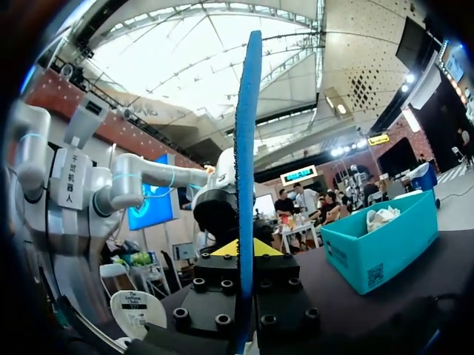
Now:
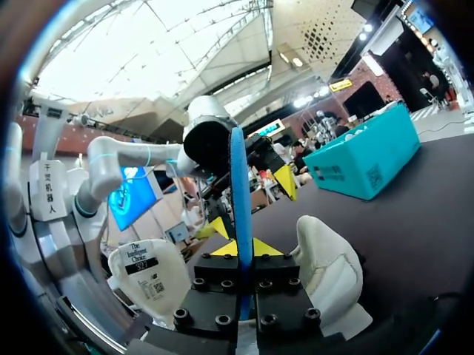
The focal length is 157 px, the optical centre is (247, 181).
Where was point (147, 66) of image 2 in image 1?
[200, 81]
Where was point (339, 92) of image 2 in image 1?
[376, 146]
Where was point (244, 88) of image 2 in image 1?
[286, 126]
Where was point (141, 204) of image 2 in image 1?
[156, 216]
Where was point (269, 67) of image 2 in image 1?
[314, 110]
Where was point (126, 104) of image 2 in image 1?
[171, 111]
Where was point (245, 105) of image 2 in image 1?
[284, 143]
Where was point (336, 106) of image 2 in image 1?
[370, 161]
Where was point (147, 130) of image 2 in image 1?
[186, 143]
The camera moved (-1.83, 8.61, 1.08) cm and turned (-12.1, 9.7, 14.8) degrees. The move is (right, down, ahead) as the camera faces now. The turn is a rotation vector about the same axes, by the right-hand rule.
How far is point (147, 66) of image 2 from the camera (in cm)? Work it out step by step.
Match in image 1: (200, 81)
Lens distortion: too large to triangulate
Depth by eye ≈ 258.4 cm
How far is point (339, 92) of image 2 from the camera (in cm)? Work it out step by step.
Match in image 1: (376, 146)
Lens distortion: too large to triangulate
Depth by eye ≈ 440.6 cm
